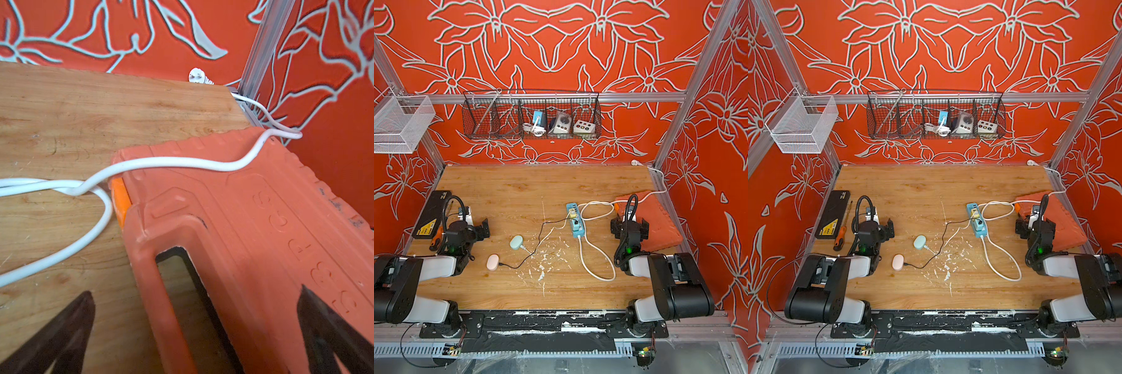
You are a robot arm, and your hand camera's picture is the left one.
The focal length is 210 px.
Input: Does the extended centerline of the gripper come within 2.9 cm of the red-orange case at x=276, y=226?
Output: Nope
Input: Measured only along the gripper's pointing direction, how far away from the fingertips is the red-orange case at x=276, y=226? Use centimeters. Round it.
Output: 7 cm
